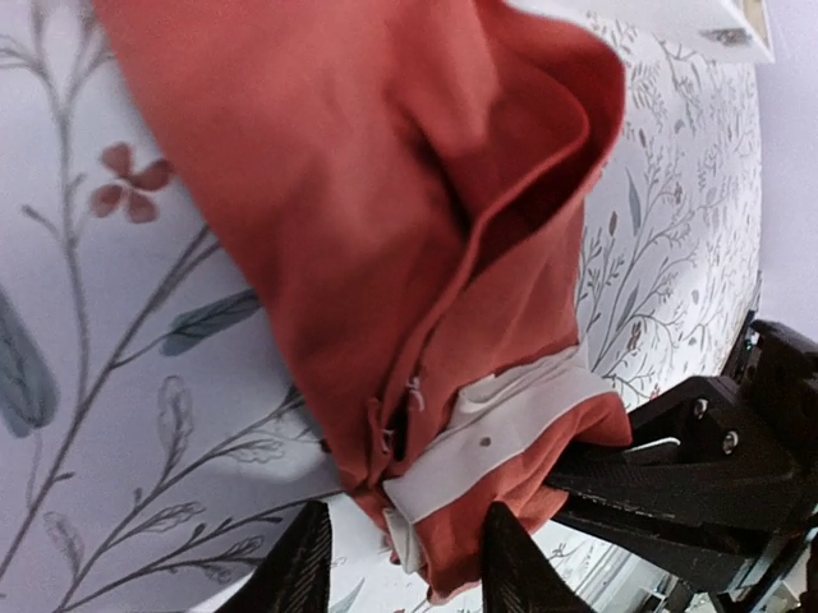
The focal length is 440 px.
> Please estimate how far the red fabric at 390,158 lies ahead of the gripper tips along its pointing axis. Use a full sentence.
Depth-wise, along the approach, the red fabric at 390,158 lies in front of the fingers by 22 millimeters.
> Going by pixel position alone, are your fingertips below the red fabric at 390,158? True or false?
True.
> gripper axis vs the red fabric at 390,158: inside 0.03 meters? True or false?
false
